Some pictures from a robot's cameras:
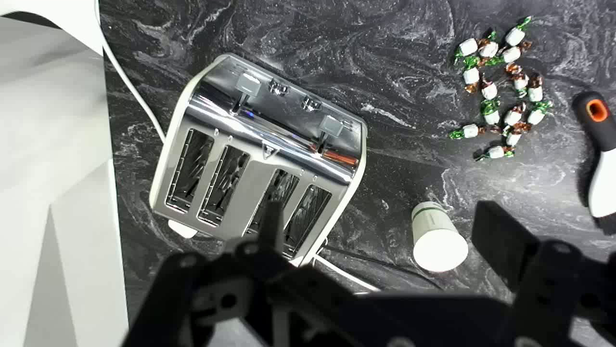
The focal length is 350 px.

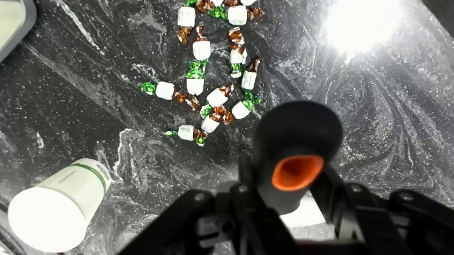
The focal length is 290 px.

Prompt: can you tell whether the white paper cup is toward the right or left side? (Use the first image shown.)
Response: right

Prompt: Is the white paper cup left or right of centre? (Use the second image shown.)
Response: left

